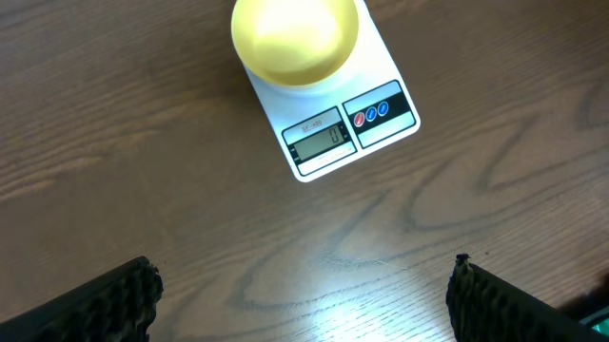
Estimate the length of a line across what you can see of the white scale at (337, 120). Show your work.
True span ≈ 15.0 cm
Edge pixels: (270, 121), (394, 62)
Apparent span = sqrt((394 - 270)^2 + (121 - 62)^2) = 137 px
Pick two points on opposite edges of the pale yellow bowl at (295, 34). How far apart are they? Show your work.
True span ≈ 11.3 cm
Edge pixels: (234, 43), (355, 43)
Apparent span = 355 - 234 = 121 px
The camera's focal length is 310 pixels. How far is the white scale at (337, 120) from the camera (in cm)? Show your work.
Distance from the camera = focal length * true span / apparent span = 310 * 15.0 / 137 = 33.9 cm
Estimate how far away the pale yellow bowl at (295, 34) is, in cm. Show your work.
Distance from the camera = focal length * true span / apparent span = 310 * 11.3 / 121 = 29.0 cm
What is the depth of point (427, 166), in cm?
35.0
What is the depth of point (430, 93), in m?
0.358
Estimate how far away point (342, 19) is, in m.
0.308
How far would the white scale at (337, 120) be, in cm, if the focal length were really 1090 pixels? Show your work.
Distance from the camera = focal length * true span / apparent span = 1090 * 15.0 / 137 = 119.3 cm
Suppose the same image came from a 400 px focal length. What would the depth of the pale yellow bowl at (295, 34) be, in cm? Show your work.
Distance from the camera = focal length * true span / apparent span = 400 * 11.3 / 121 = 37.4 cm
